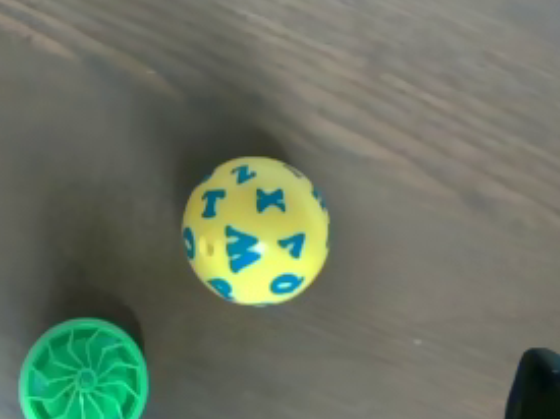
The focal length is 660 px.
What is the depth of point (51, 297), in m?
0.30
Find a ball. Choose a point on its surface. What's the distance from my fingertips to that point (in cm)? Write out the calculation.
Where the fingertips would meet: at (178, 385), depth ≈ 9.5 cm
Ball: at (255, 232), depth ≈ 26.4 cm
Ahead = object depth - fingertip depth = 26.4 - 9.5 = 16.9 cm
Right of the fingertips ≈ 2.9 cm
Down from the fingertips ≈ -0.2 cm
Straight-line distance = √(ahead² + right² + down²) = √(16.9² + 2.9² + (-0.2)²) = 17.1 cm
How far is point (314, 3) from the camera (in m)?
0.40
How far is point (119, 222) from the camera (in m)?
0.32
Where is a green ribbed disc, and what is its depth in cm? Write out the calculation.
Pixel: (82, 383)
Opposite edges: (19, 385), (147, 385)
Span in pixels = 147 - 19 = 128 px
Actual span ≈ 5.1 cm
Depth = focal length × actual span / span in pixels = 660 × 5.1 / 128 = 26.3 cm
